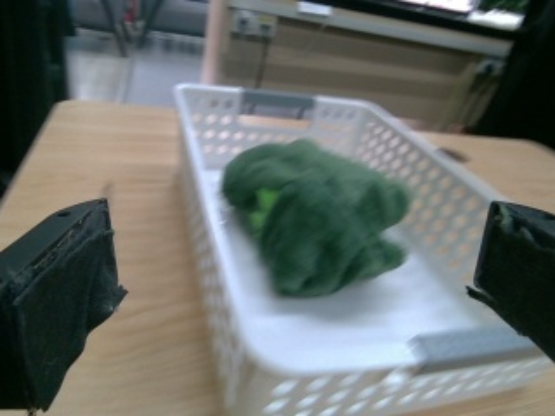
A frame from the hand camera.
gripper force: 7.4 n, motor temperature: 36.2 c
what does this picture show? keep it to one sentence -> it shows a soft green item lying in a white plastic basket on a wooden table, seen between two dark gripper fingers.
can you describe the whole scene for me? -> a white plastic basket with holes in its sides sits on a light wooden table, with a fuzzy dark green item inside it. dark gripper fingers show at the left and right edges. the background is blurry, with what look like outlets and cables along a wall or panel.
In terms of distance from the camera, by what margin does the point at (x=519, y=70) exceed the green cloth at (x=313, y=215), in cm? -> That's about 118.7 centimetres.
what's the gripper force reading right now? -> the gripper force is 7.4 n.
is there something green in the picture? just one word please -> yes
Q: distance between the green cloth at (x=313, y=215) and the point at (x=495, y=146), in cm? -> It's about 55.4 centimetres.
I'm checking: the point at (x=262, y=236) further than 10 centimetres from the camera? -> Yes
